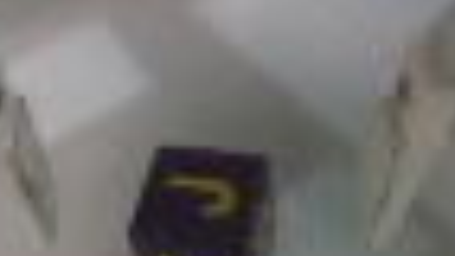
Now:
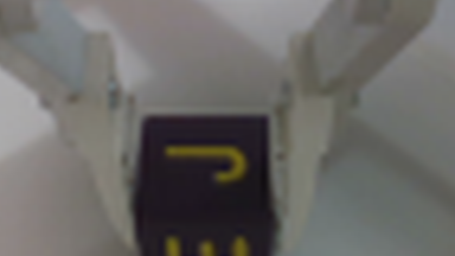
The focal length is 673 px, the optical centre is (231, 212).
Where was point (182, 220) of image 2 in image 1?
[169, 233]
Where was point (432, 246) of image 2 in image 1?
[396, 253]
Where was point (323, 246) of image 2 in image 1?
[299, 252]
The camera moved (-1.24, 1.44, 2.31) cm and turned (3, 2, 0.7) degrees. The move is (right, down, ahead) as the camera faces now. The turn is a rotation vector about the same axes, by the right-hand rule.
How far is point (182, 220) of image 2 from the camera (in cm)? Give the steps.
Same point in image 1: (169, 233)
Lens distortion: small
Corrected for the turn = (169, 233) rotated by (-3, -2, -0.7) degrees = (145, 269)
Parallax in y = 269 - 220 = 49 px
Pixels from centre = 269 - 212 = 57 px
Depth = (focal length * move down - pixels from centre * move ahead) / parallax = (673 * 1.44 - 57 * 2.31) / 49 = (969.12 - 131.67) / 49 = 837.45 / 49 = 17.1 cm
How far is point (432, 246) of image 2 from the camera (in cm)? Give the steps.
Same point in image 1: (396, 253)
Lens distortion: small
Corrected for the turn = (396, 253) rotated by (-3, -2, -0.7) degrees = (373, 286)
Parallax in x = 373 - 432 = -59 px
Pixels from centre = 373 - 231 = 142 px
Depth = (focal length * move right - pixels from centre * move ahead) / parallax = (673 * (-1.24) - 142 * 2.31) / (-59) = (-834.52 - 328.02) / (-59) = -1162.54 / (-59) = 19.7 cm
